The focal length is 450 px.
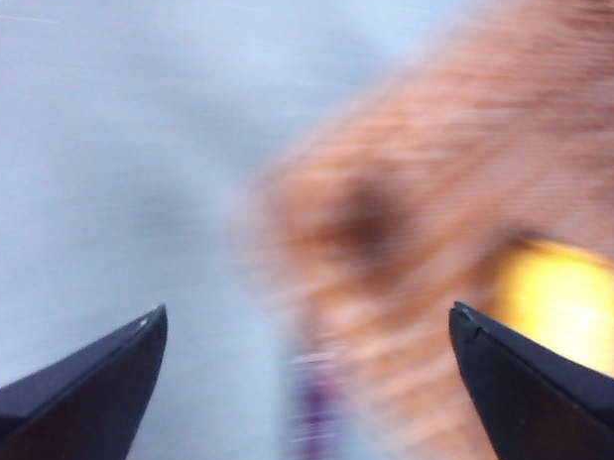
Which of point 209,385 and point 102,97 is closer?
point 209,385

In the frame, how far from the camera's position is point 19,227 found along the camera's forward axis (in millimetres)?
417

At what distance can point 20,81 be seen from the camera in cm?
46.1

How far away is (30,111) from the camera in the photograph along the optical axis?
1.486 ft

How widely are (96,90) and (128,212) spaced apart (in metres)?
0.140

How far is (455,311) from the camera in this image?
0.124 metres

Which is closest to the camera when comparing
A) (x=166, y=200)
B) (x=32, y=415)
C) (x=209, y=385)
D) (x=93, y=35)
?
(x=32, y=415)

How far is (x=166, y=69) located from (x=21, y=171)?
0.174 metres

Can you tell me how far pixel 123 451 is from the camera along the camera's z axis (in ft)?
0.329

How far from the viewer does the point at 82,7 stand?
49.3 centimetres

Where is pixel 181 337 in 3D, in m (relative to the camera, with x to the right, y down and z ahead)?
(-0.110, 0.094, 0.394)

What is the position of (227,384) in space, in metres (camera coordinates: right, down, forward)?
(-0.066, 0.130, 0.380)

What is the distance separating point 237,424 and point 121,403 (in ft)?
0.970

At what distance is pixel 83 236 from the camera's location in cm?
42.1

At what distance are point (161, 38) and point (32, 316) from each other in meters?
0.310

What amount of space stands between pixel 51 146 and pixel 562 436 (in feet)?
1.588

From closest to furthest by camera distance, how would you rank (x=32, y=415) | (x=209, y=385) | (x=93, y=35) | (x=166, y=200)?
(x=32, y=415)
(x=209, y=385)
(x=166, y=200)
(x=93, y=35)

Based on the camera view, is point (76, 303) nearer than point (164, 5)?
Yes

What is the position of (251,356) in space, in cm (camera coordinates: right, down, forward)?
(-4.8, 10.9, 38.9)

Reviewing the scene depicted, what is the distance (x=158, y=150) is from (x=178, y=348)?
0.197m

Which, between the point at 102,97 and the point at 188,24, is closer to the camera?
the point at 102,97

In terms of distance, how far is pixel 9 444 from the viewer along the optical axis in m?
0.068

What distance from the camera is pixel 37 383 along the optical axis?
3.44 inches
